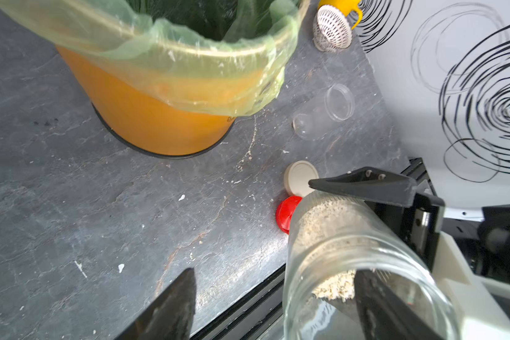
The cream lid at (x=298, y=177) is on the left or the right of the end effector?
right
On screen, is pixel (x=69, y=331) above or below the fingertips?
below
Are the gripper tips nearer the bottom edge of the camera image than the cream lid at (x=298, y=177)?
yes
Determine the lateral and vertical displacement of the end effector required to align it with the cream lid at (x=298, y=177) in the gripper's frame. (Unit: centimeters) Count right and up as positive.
[5.0, -14.8]
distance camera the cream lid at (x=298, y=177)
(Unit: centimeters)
43.8
